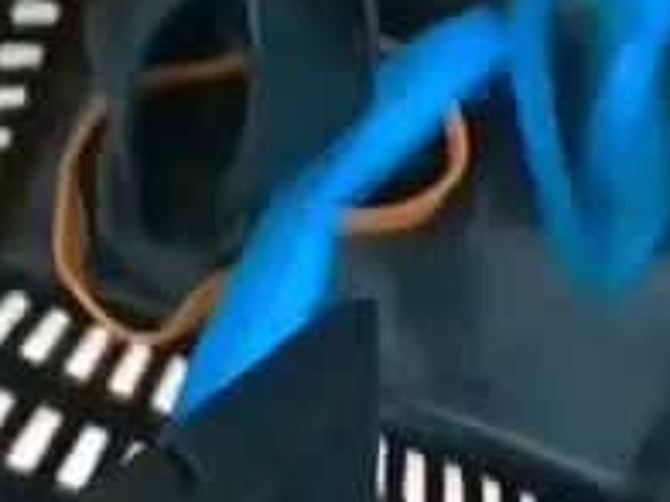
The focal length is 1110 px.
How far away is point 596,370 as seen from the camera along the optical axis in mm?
189

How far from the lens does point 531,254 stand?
0.184 m

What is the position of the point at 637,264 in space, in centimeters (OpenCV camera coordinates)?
(4.9, 0.2, 17.6)

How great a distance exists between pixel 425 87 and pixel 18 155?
0.067m

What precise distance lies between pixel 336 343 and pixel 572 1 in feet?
0.291

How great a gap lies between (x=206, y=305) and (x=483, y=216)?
0.047 m

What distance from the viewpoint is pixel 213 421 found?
0.260ft

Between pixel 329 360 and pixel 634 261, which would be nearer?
pixel 329 360

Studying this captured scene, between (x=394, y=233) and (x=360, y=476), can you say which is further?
(x=394, y=233)

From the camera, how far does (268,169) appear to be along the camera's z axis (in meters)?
0.152

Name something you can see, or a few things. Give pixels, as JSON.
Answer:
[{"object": "black basket", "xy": [463, 134]}]

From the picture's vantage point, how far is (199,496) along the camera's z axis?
0.226 feet

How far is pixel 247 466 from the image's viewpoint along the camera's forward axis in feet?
0.239

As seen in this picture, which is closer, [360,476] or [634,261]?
[360,476]

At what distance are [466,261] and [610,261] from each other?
25 mm

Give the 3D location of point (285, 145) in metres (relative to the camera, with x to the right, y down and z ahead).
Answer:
(-0.006, -0.014, 0.150)

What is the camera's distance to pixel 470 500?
0.594 ft

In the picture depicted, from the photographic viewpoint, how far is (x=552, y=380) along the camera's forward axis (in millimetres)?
189
